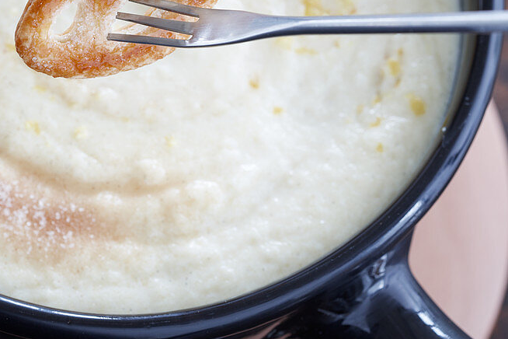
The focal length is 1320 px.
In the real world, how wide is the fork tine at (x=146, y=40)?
0.2 cm.
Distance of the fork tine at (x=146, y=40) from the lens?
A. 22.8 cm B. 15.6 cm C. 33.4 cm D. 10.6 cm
C
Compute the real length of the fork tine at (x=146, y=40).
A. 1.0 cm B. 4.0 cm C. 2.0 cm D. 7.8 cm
C
